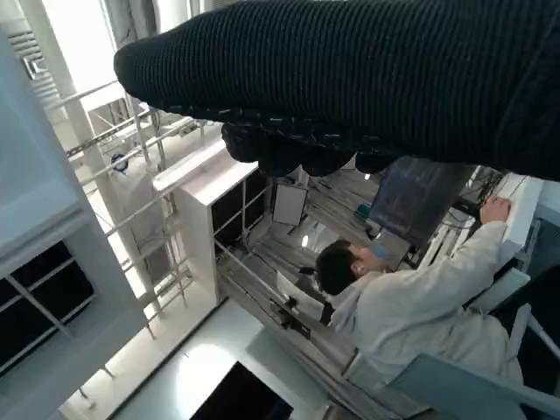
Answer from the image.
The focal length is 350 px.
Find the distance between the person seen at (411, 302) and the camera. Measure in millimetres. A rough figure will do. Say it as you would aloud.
one thousand fifteen millimetres
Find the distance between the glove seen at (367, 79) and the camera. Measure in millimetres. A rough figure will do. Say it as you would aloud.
sixty-five millimetres
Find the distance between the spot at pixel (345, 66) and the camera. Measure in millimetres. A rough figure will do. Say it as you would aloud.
sixty-six millimetres
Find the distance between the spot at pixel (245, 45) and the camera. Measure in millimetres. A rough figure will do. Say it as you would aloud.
seventy-three millimetres
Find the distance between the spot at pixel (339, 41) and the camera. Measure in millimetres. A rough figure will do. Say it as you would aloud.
sixty-six millimetres
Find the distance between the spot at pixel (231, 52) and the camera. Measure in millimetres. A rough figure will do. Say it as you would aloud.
seventy-five millimetres
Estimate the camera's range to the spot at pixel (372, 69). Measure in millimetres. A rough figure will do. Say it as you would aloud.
sixty-five millimetres
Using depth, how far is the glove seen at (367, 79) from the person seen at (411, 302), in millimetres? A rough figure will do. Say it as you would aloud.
one thousand sixty millimetres
